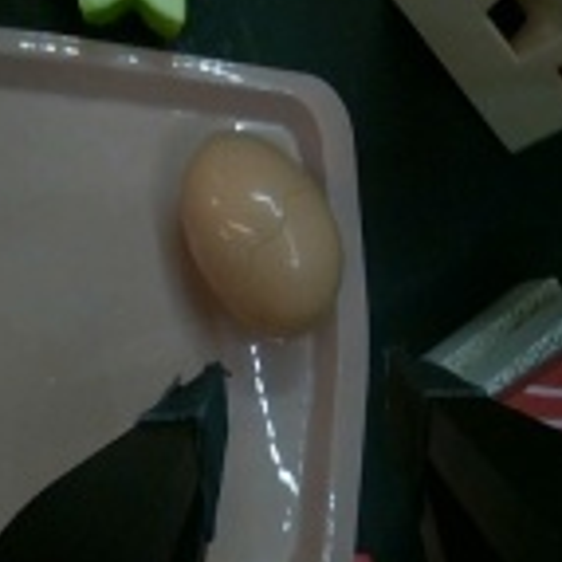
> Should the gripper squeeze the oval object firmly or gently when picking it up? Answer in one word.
Gently
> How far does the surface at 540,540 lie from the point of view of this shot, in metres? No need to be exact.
About 0.08 m.
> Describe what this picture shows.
A brown egg sits near the edge of a shiny pinkish tray on a dark surface, with dark gripper fingers at the bottom and parts of a few other objects around the tray.
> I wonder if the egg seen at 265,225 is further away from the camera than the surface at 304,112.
No.
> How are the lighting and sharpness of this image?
The image is dim and rather blurry, with some bright reflections on shiny surfaces.
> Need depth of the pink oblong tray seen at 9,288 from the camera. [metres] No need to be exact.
About 0.19 m.
